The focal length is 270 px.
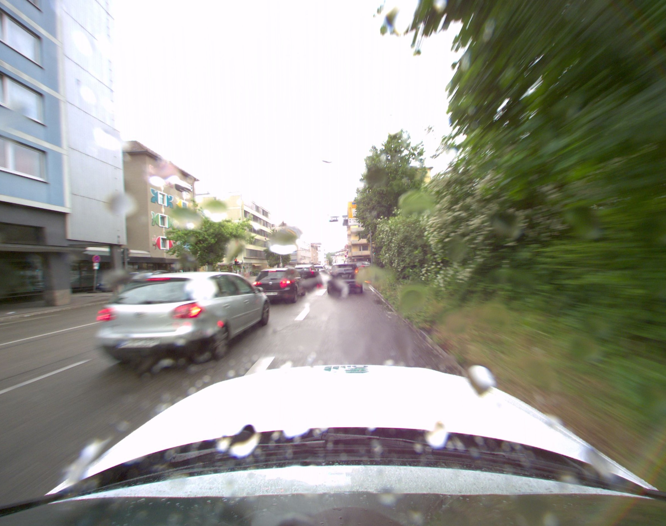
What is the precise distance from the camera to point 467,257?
537 cm

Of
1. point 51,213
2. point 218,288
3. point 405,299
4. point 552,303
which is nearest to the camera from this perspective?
point 552,303

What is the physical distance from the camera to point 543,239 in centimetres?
398

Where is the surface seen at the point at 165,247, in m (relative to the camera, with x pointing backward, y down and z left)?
(-35.22, -1.90, 21.24)

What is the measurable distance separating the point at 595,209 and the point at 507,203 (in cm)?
231

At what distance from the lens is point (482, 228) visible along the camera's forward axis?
4603 mm

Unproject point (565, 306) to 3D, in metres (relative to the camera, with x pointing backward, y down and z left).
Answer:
(-3.25, 0.53, -2.87)

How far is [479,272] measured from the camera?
19.4 feet

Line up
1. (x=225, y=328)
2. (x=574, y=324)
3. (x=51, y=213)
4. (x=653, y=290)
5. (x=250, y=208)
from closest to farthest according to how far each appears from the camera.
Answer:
(x=653, y=290) → (x=574, y=324) → (x=225, y=328) → (x=51, y=213) → (x=250, y=208)

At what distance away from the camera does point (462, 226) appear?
4.99 m

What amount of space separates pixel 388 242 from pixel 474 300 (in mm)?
6448

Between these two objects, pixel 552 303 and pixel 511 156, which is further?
pixel 552 303

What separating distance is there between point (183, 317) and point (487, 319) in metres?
4.50

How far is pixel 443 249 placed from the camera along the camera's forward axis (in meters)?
6.64

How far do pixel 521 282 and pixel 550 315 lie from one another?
0.88 m

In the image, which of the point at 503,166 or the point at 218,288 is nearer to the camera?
the point at 503,166

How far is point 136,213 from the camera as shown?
105 feet

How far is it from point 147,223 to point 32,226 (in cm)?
2090

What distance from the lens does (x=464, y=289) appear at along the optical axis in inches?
207

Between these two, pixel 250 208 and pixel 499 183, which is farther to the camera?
pixel 250 208

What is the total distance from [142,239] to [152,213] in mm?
3213

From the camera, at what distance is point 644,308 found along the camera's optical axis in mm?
2047

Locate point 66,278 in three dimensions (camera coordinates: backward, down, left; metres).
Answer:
(-14.41, 0.78, 13.62)
